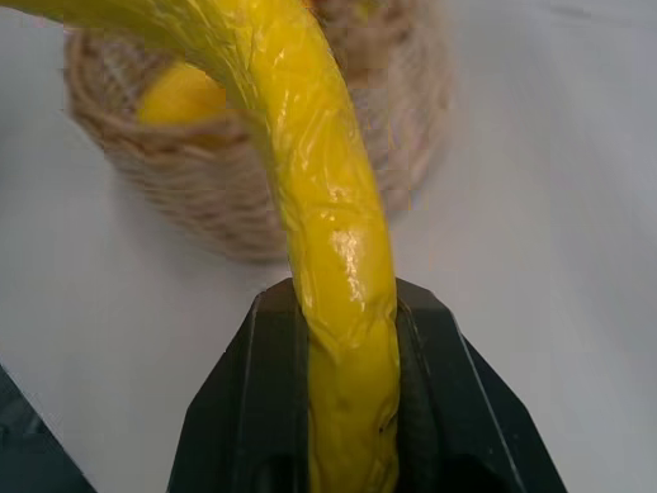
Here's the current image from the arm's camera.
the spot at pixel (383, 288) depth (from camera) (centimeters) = 7.1
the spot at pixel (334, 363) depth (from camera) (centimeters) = 6.7
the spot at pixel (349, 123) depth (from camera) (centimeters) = 8.1
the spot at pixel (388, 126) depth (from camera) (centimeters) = 22.6
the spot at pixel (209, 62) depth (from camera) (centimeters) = 9.1
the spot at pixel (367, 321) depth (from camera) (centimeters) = 6.8
